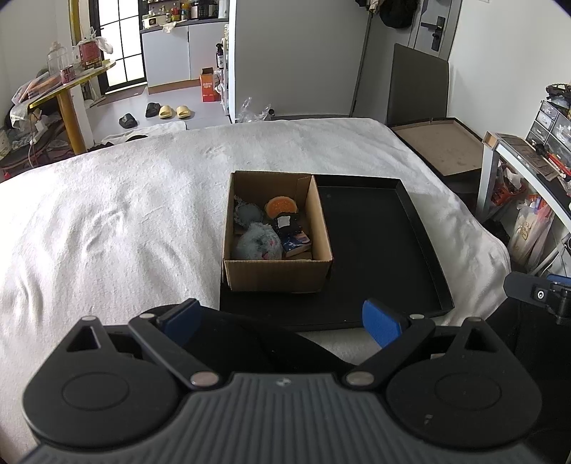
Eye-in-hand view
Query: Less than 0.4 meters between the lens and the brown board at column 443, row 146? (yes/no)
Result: no
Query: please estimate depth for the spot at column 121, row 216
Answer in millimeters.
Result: 496
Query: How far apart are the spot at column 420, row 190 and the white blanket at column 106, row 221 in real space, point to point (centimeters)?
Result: 74.8
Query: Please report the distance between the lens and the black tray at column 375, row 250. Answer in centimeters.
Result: 46.9
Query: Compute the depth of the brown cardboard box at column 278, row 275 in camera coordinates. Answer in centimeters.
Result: 34.9
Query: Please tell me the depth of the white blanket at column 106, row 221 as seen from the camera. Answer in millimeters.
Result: 485
